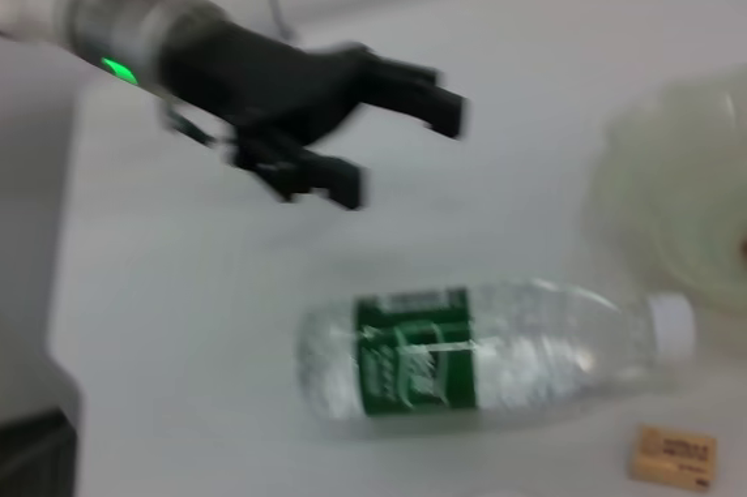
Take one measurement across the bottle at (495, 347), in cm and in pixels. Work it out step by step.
Physical span ~ 18.8 cm
Edge pixels: (297, 363), (693, 332)
Span in the image = sqrt((693 - 297)**2 + (363 - 332)**2) = 397 px
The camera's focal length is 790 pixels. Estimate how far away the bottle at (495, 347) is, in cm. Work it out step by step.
Depth = focal length * physical span / span in the image = 790 * 18.8 / 397 = 37.4 cm
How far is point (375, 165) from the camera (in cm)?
58.7
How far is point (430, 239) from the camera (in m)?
0.504
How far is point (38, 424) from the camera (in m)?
1.416
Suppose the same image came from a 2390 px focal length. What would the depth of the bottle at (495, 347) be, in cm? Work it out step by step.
Depth = focal length * physical span / span in the image = 2390 * 18.8 / 397 = 113.2 cm
